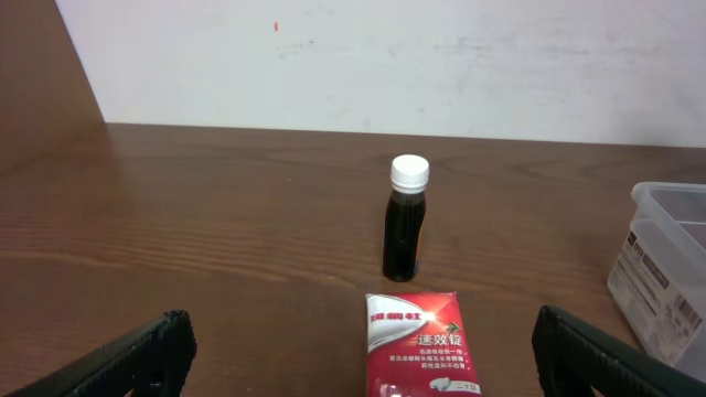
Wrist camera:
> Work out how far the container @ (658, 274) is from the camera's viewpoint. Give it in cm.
24.7 cm
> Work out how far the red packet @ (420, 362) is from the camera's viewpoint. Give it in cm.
22.4 cm
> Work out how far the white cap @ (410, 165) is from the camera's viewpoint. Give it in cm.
28.1 cm
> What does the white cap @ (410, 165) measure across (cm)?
2.9 cm
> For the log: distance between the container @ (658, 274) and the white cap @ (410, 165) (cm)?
18.8 cm
